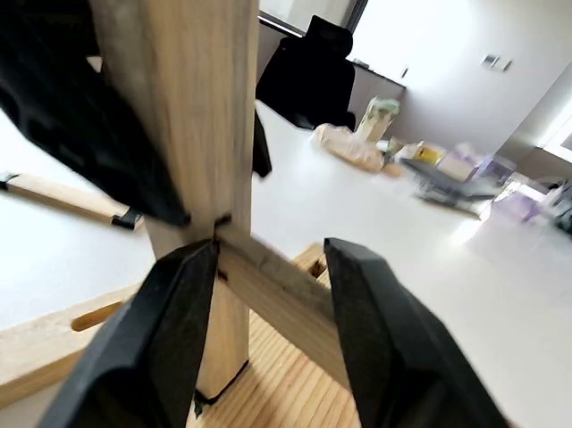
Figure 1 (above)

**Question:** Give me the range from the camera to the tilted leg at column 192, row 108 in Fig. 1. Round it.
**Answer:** 8 cm

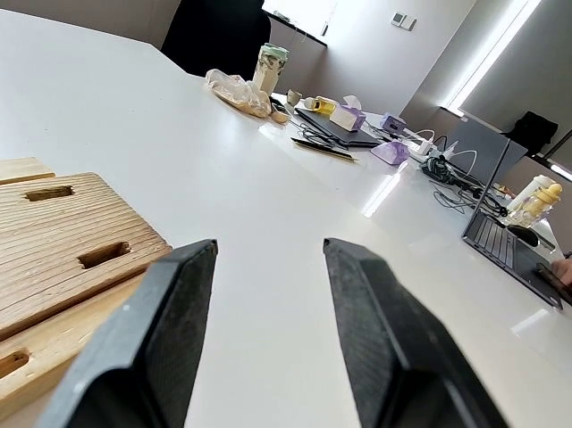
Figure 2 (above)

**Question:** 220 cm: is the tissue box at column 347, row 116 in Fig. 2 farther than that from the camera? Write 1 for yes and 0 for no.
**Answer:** 0

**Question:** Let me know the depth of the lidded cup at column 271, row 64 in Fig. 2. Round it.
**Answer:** 79 cm

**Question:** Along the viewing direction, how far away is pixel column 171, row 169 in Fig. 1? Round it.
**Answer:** 8 cm

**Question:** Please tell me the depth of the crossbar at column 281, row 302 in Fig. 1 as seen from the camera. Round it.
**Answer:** 9 cm

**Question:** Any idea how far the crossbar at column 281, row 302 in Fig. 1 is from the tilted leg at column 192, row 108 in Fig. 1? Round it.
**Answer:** 7 cm

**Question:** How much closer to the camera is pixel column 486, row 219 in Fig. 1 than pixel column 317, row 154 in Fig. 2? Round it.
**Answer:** 18 cm

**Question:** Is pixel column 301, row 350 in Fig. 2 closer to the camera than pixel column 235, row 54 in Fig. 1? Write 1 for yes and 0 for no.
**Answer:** 0

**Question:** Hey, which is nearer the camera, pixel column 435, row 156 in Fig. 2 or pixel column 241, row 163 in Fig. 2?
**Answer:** pixel column 241, row 163 in Fig. 2

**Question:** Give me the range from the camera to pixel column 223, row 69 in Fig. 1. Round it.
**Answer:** 8 cm

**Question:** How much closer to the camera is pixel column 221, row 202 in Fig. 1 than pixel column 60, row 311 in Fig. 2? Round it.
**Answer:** 6 cm

